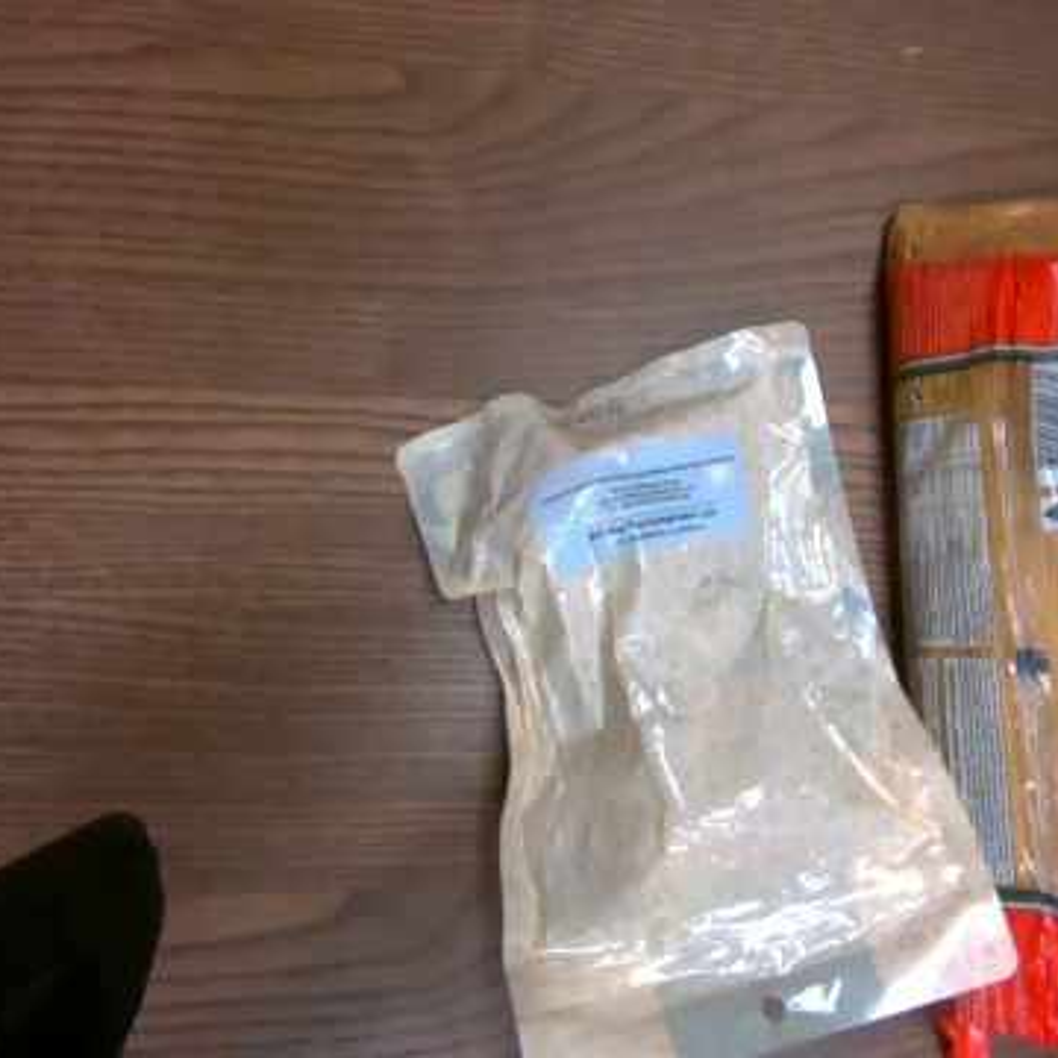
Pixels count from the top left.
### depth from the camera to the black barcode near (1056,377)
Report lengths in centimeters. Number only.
31.0

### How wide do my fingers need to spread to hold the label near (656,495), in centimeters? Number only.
3.2

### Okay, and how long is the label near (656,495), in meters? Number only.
0.073

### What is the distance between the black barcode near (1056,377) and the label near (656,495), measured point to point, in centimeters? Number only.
13.6

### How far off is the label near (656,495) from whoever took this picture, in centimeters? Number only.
30.8

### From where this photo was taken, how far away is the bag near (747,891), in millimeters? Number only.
297

